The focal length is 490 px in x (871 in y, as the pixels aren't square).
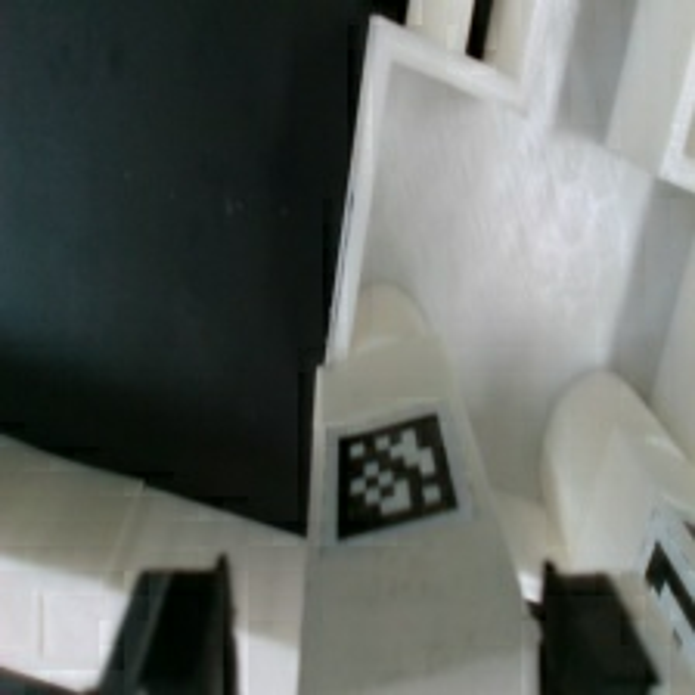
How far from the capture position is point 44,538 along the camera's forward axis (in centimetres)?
12.8

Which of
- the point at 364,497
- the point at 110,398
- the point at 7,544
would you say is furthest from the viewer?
the point at 110,398

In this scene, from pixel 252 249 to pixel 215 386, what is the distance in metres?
0.027

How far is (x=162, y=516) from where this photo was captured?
14.6cm

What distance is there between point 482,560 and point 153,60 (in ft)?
0.358

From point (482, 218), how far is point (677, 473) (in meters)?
0.059

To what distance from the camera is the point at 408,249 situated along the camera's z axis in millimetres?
140

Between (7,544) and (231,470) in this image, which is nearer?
(7,544)

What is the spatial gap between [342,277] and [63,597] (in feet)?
0.275

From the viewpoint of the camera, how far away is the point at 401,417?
9.8cm

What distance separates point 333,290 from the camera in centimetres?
14.2

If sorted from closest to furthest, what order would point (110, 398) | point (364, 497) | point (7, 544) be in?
point (364, 497)
point (7, 544)
point (110, 398)

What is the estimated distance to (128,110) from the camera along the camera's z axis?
131 millimetres

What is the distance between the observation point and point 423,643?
6.4cm

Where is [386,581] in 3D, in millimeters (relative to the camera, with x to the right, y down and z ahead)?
(5, 20, 72)

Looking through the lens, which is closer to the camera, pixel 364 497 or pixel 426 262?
pixel 364 497

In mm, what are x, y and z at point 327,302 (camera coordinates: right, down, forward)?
(-7, -6, 143)

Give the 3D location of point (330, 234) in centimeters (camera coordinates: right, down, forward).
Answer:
(-0.6, -1.7, 13.9)

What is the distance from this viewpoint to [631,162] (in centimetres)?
12.9

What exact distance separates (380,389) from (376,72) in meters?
0.038

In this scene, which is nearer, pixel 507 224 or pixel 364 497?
pixel 364 497

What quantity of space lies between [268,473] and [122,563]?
4.3 centimetres

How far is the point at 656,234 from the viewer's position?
140 mm
